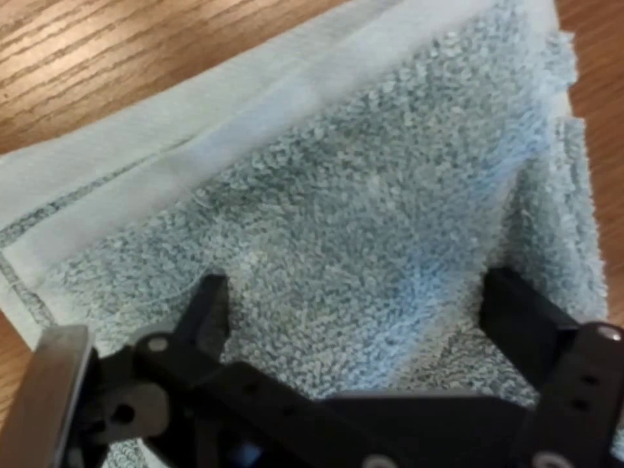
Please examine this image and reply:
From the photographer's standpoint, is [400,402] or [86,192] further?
[86,192]

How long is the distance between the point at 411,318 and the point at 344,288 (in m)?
0.03

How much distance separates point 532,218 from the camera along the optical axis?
154 mm

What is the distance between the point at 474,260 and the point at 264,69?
89 millimetres

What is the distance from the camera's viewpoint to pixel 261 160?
0.14m

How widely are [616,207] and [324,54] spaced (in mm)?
111

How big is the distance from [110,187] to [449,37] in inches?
4.22

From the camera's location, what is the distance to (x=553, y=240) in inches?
6.07

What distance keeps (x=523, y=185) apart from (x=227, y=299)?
0.322 ft

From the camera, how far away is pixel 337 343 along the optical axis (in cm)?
15.9

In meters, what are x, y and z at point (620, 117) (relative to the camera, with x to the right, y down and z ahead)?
(0.098, -0.037, 0.161)

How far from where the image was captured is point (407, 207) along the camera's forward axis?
0.15m

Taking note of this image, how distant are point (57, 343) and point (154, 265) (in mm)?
46

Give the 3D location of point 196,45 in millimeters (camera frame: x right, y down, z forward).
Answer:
(-35, -56, 141)

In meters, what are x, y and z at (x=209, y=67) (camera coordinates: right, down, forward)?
(-0.031, -0.051, 0.143)

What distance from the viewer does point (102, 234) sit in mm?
142

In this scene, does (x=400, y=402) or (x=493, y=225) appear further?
(x=493, y=225)

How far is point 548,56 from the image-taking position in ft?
0.47

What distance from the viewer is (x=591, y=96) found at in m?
0.16

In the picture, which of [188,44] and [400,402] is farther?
[188,44]

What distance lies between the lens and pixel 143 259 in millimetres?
146
